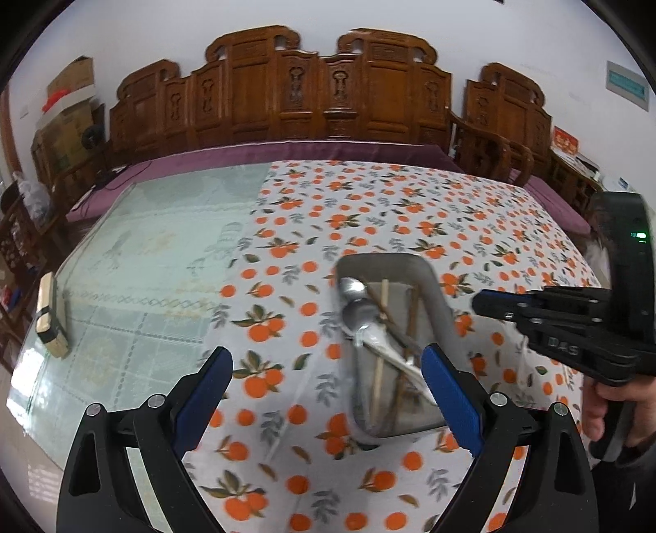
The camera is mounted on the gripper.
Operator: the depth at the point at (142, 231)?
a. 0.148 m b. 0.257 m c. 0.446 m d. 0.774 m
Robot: c. 0.446 m
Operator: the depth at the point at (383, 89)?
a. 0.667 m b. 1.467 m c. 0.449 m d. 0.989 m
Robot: d. 0.989 m
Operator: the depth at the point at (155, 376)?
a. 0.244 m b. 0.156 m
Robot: a. 0.244 m
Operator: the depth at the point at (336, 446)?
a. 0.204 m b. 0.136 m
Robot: a. 0.204 m
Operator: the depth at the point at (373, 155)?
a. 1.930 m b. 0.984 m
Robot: b. 0.984 m
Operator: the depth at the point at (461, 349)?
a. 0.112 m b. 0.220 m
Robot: b. 0.220 m
